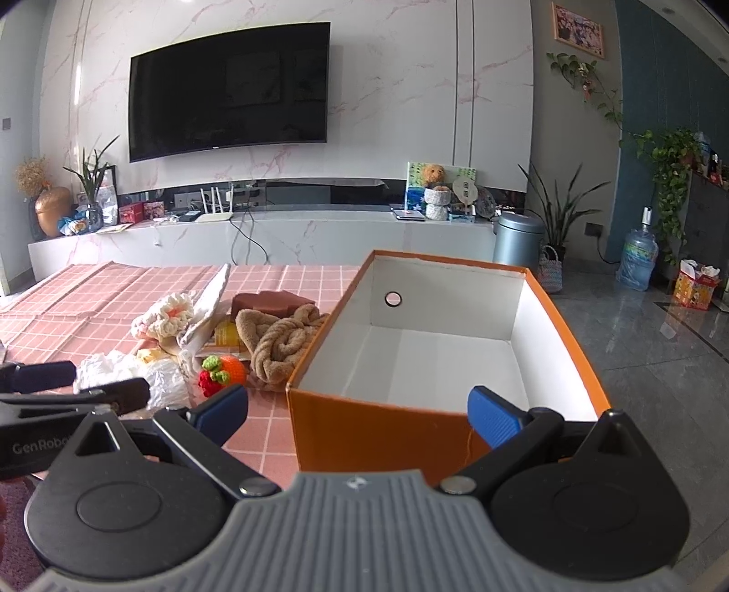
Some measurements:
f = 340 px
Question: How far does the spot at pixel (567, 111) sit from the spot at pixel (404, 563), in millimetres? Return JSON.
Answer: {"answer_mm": 2351}

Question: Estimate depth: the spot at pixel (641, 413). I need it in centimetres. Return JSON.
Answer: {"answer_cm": 82.7}

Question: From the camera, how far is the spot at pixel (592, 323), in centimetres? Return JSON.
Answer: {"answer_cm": 138.5}

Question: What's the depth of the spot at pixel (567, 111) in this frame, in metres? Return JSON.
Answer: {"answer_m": 1.573}

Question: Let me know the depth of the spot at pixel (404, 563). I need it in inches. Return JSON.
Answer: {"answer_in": 1.6}

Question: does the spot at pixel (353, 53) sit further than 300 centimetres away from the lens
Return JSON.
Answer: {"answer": false}

